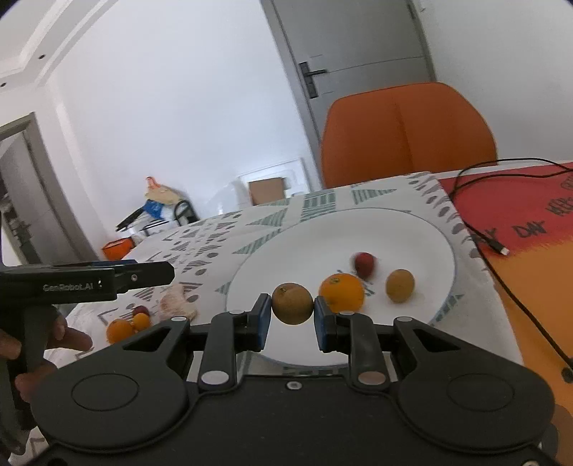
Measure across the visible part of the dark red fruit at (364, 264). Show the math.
Physical size ≈ 2.6 cm
Opposite edges: (364, 252), (364, 279)
Size in pixels = 279 − 252 = 27 px
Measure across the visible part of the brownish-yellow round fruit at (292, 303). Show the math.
Physical size ≈ 2.1 cm
Opposite edges: (292, 283), (292, 324)
Size in pixels = 324 − 283 = 41 px
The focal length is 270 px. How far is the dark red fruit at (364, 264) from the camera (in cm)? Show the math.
Distance from the camera = focal length × physical size ÷ size in pixels = 270 × 2.6 ÷ 27 = 26.0 cm
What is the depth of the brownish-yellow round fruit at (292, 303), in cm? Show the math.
Distance from the camera = focal length × physical size ÷ size in pixels = 270 × 2.1 ÷ 41 = 13.8 cm
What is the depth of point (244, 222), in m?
0.48
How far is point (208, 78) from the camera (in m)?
1.46
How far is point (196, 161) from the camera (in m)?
1.77
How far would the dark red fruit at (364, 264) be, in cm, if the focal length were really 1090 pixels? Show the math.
Distance from the camera = focal length × physical size ÷ size in pixels = 1090 × 2.6 ÷ 27 = 105.0 cm
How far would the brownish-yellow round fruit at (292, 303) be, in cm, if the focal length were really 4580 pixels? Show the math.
Distance from the camera = focal length × physical size ÷ size in pixels = 4580 × 2.1 ÷ 41 = 234.6 cm
